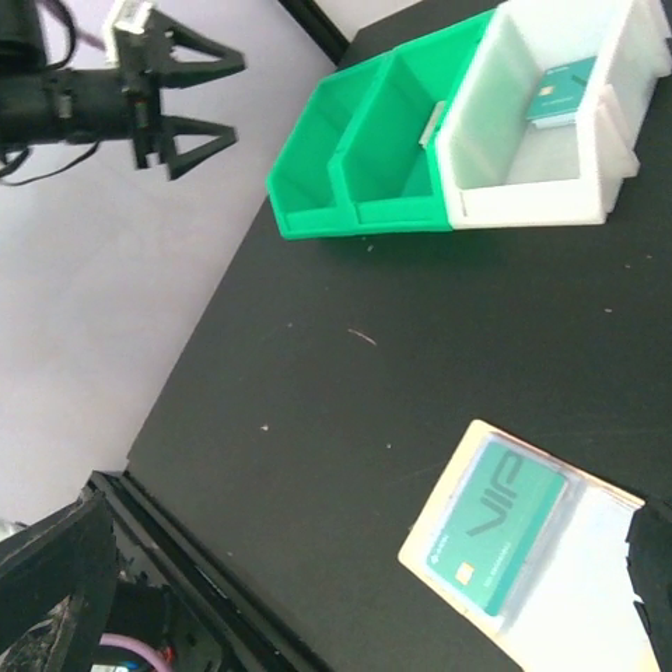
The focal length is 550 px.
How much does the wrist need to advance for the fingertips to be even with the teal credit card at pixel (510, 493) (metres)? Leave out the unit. 0.18
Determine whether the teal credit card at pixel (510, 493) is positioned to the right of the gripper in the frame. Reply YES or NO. YES.
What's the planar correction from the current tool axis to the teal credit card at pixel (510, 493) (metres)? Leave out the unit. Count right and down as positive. (0.08, 0.15)
